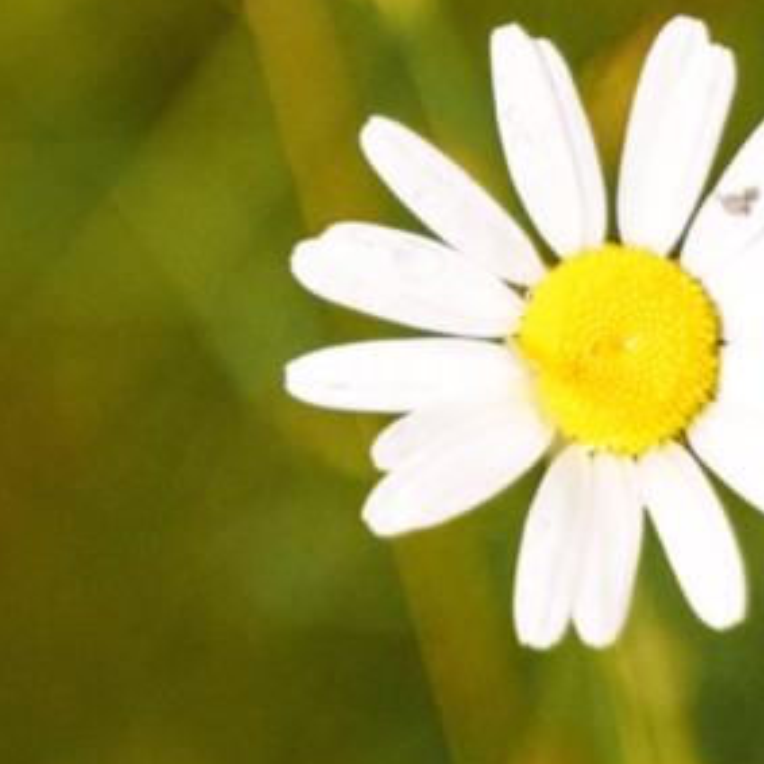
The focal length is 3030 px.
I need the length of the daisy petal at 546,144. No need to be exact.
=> 1 cm
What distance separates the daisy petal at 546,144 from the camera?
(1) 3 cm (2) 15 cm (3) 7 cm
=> (2) 15 cm
